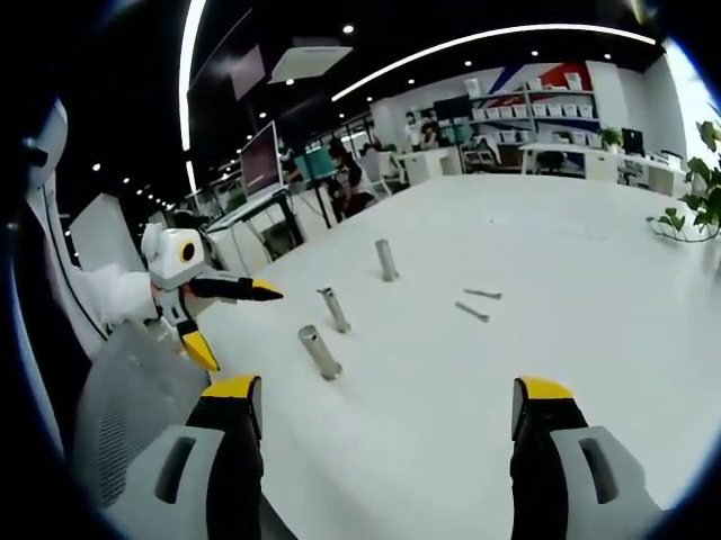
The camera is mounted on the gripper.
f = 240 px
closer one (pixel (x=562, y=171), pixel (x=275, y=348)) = Pixel (x=275, y=348).
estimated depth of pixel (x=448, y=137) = 3.47 m.
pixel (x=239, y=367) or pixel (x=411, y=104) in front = Pixel (x=239, y=367).
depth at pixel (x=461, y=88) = 3.95 m.
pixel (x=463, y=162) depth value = 3.53 m.
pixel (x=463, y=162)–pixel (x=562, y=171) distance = 1.84 m.
